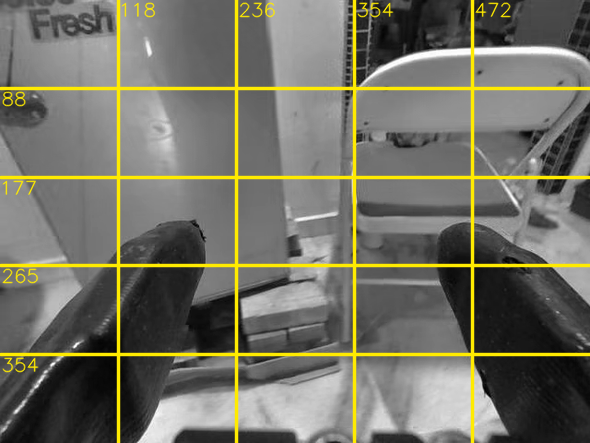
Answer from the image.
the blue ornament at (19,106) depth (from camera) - 55.8 cm
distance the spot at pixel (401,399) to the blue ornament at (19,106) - 94.6 cm
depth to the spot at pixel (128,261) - 7.2 cm
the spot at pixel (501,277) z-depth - 7.4 cm
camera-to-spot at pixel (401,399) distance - 89.0 cm
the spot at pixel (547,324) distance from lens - 6.2 cm
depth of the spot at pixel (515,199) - 85.8 cm
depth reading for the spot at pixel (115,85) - 58.2 cm
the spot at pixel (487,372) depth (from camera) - 8.0 cm
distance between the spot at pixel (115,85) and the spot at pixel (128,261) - 60.8 cm
